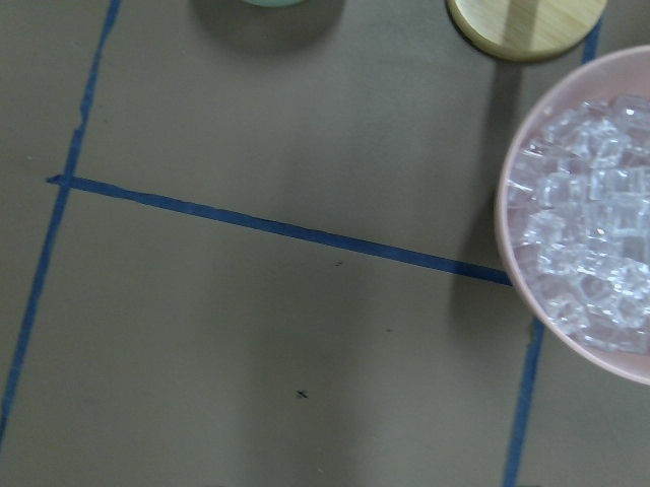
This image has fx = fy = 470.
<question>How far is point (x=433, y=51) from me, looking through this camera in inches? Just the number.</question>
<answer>15.5</answer>
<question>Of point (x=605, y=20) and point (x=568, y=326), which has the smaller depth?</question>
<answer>point (x=568, y=326)</answer>
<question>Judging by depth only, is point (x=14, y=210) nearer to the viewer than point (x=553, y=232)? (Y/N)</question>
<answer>N</answer>
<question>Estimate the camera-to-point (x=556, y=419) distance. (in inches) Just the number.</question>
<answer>14.1</answer>
